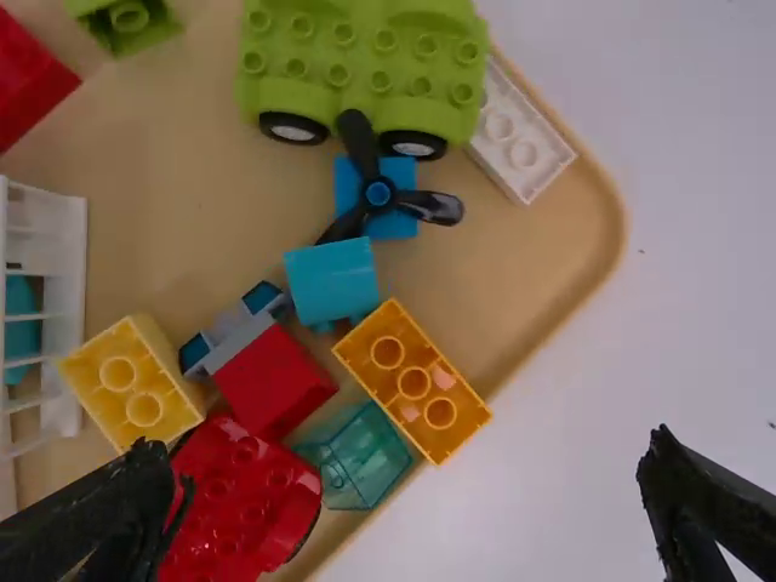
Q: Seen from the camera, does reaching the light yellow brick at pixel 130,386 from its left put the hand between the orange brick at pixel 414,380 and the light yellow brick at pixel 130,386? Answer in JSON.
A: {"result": "no"}
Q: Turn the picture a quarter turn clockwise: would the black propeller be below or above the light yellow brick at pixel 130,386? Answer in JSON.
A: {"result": "below"}
